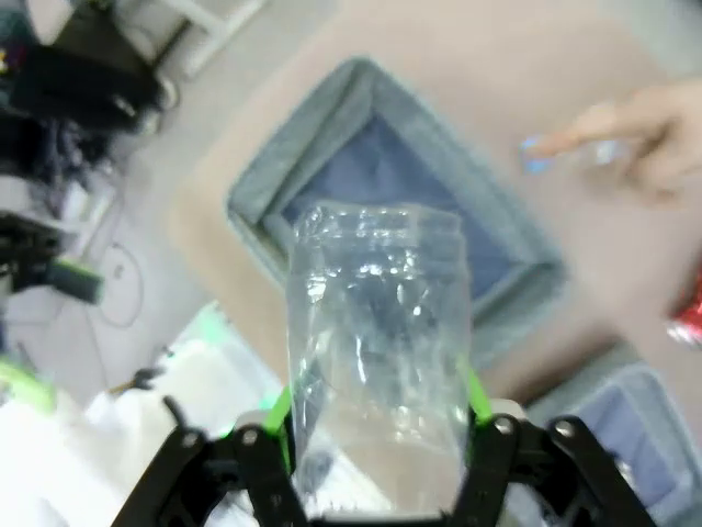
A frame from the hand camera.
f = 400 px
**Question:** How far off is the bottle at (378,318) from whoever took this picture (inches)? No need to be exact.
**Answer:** ~4in

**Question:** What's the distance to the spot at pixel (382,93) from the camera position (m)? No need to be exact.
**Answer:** ~0.39m

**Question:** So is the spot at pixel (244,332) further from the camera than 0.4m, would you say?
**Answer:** yes

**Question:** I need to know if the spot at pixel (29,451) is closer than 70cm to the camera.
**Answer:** yes

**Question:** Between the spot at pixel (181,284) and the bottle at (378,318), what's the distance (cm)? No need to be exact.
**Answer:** ~162cm

